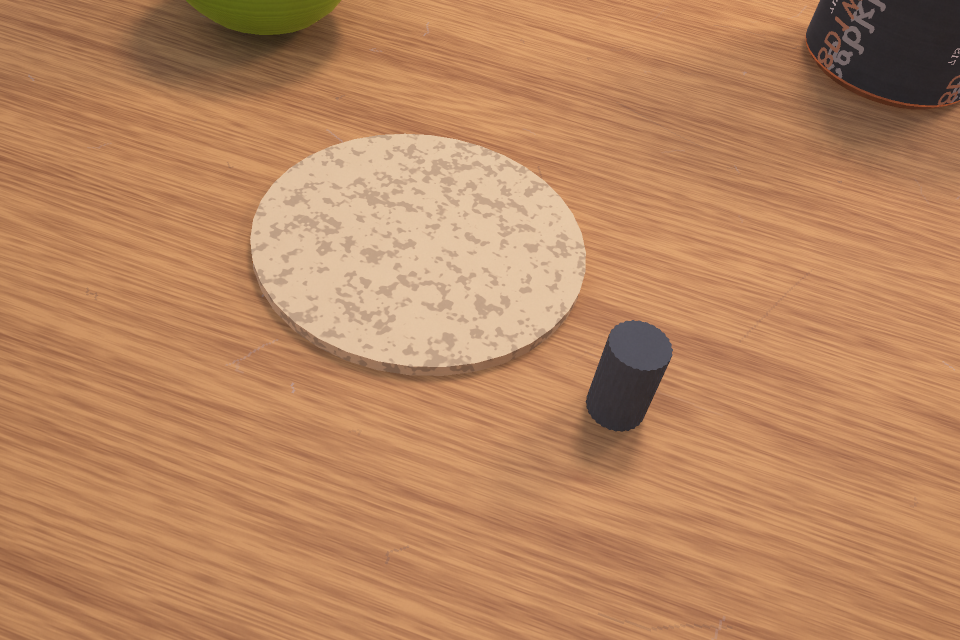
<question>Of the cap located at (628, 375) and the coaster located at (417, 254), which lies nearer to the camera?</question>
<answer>cap</answer>
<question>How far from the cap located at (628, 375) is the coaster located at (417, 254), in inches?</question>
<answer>3.2</answer>
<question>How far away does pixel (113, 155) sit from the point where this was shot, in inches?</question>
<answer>11.2</answer>
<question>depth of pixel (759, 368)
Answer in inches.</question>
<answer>10.1</answer>
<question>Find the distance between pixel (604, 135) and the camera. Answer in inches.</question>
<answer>12.8</answer>
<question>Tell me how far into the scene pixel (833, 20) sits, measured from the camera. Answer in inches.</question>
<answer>14.2</answer>
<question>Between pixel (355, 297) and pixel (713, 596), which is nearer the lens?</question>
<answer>pixel (713, 596)</answer>
